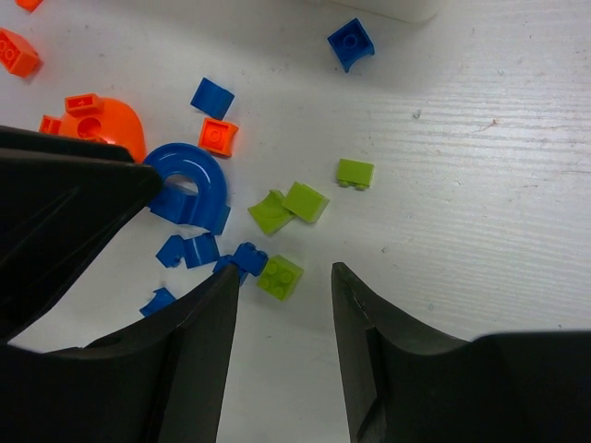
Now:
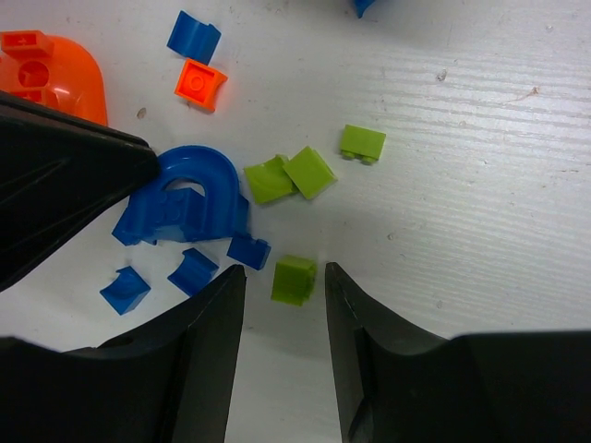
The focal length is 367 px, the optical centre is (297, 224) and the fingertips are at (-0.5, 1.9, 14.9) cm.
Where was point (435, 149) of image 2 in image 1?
[416, 174]
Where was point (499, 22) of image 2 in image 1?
[459, 69]
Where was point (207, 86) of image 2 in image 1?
[223, 137]
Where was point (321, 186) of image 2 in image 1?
[321, 211]
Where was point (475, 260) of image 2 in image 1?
[458, 267]
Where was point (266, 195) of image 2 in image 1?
[271, 223]
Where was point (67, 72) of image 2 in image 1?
[115, 125]
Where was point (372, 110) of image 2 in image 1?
[362, 145]
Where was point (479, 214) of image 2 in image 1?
[458, 227]
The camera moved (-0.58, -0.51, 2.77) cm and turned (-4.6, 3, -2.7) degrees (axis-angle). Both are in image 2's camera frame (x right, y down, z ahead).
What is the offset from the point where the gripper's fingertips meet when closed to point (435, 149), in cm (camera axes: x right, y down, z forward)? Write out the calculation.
Match in image 1: (416, 174)
Lens distortion: small
Without the rotation = (416, 174) rotated by (4.6, -3, 2.7) degrees = (399, 150)
Parallax in x = 399 - 435 = -36 px
Pixels from centre = 399 - 297 = 102 px
Depth = (focal length × move right - pixels from centre × move ahead) / parallax = (367 × (-0.58) - 102 × 2.77) / (-36) = (-212.86 - 282.54) / (-36) = -495.4 / (-36) = 13.8 cm
Right of the camera = (x - centre x) × depth / focal length = (435 - 297) × 13.8 / 367 = 5.2 cm
Down from the camera = (y - centre y) × depth / focal length = (149 - 224) × 13.8 / 367 = -2.8 cm
From the fingertips = (right, down, depth) - fingertips = (5.2, -2.8, 13.8) - (-0.5, 1.9, 14.9) = (5.7, -4.7, -1.1) cm
Would the fingertips close on that exact spot? no
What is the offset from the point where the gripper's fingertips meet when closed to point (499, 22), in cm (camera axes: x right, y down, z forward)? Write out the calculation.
Match in image 1: (459, 69)
Lens distortion: small
Without the rotation = (459, 69) rotated by (4.6, -3, 2.7) degrees = (450, 45)
Parallax in x = 450 - 499 = -49 px
Pixels from centre = 450 - 297 = 153 px
Depth = (focal length × move right - pixels from centre × move ahead) / parallax = (367 × (-0.58) - 153 × 2.77) / (-49) = (-212.86 - 423.81) / (-49) = -636.67 / (-49) = 13.0 cm
Right of the camera ≈ 7.3 cm
Down from the camera ≈ -7.3 cm
From the fingertips = (right, down, depth) - fingertips = (7.3, -7.3, 13.0) - (-0.5, 1.9, 14.9) = (7.8, -9.2, -1.9) cm
Would the fingertips close on that exact spot? no
